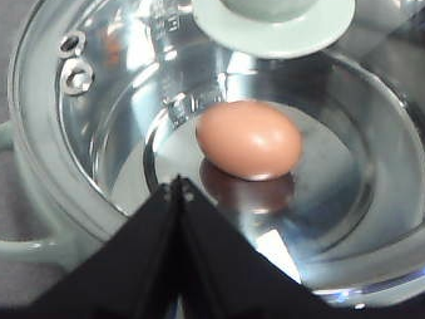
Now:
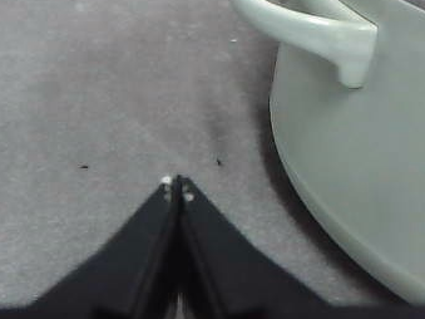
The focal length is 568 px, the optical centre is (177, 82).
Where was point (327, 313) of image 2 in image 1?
on the gripper
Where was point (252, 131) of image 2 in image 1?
hidden
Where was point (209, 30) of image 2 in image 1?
[0, 84]
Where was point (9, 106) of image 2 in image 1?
out of view
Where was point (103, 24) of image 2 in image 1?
out of view
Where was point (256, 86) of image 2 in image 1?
hidden
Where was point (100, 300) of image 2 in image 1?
on the gripper
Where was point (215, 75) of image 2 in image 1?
hidden
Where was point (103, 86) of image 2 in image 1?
out of view
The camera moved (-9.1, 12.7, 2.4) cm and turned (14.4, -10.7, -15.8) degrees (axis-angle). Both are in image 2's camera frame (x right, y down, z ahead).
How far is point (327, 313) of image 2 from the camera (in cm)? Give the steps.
Match in image 1: it moves with the camera, so can't triangulate
Depth by eye ≈ 5.6 cm
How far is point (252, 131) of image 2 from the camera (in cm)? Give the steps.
Match in image 1: hidden, so can't triangulate
Depth by eye ≈ 33.7 cm
